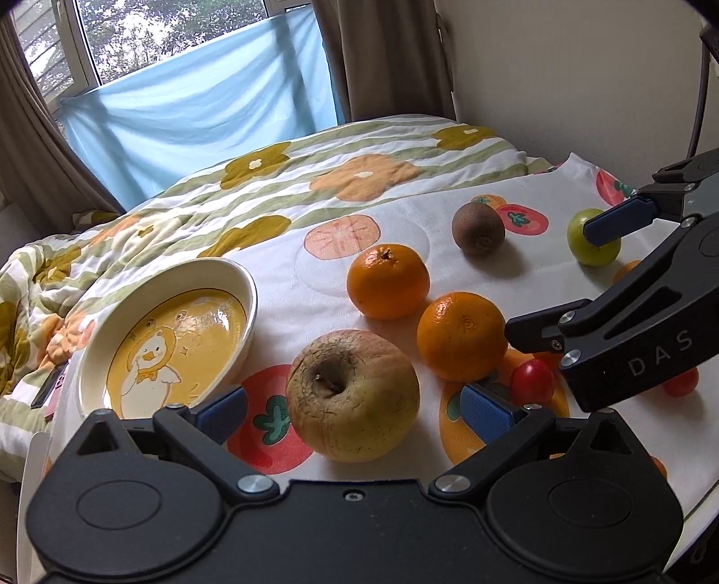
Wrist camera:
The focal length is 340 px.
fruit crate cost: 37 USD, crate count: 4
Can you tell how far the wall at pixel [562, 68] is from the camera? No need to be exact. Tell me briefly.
It's roughly 629 mm from the lens.

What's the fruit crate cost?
37 USD

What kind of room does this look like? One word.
Bedroom

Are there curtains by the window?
Yes, brown ones.

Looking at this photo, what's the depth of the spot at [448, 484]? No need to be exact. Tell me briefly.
Around 61 mm.

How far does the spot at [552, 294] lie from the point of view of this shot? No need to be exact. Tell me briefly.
That's 247 mm.

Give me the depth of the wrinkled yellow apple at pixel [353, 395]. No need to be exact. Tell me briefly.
Approximately 160 mm.

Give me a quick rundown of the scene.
Several fruits, including a wrinkled apple and two oranges, sit on a white cloth with a fruit print, next to a dish with a cartoon bird on it. Behind them is a striped floral bedspread, with a light blue sheet hung across the window. Black gripper parts fill the foreground and reach in from the right.

